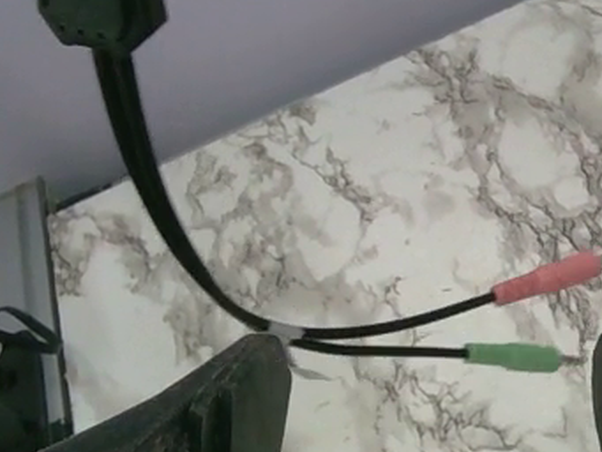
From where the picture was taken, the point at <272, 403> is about 6in away.
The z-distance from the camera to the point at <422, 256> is 20in.
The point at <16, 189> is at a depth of 29in.
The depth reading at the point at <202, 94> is 28in.
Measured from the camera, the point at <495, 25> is 27in away.
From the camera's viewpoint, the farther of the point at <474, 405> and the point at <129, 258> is the point at <129, 258>.
